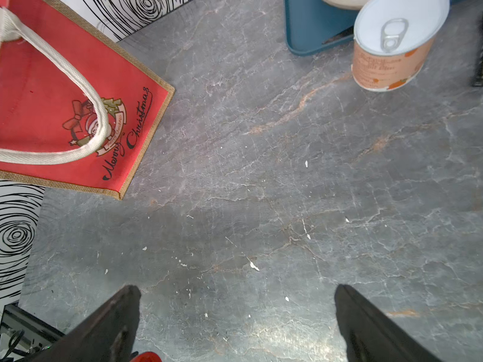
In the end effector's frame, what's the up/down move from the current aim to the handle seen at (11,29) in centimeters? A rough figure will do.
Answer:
up: 13
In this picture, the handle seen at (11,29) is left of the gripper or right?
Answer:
left
